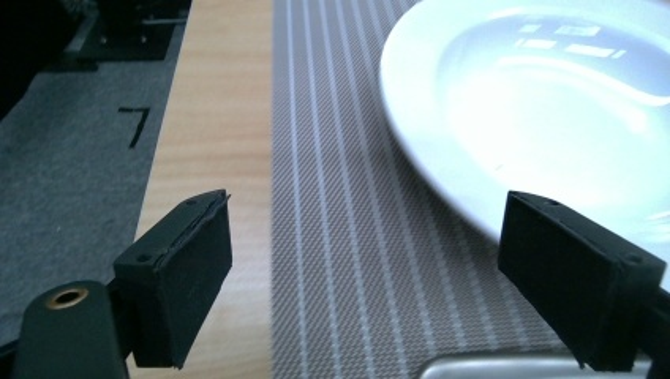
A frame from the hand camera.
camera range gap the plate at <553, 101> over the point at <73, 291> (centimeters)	14.2
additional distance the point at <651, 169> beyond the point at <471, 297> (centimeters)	2.7
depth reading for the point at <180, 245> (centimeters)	6.9
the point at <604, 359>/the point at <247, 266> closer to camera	point at <604, 359>
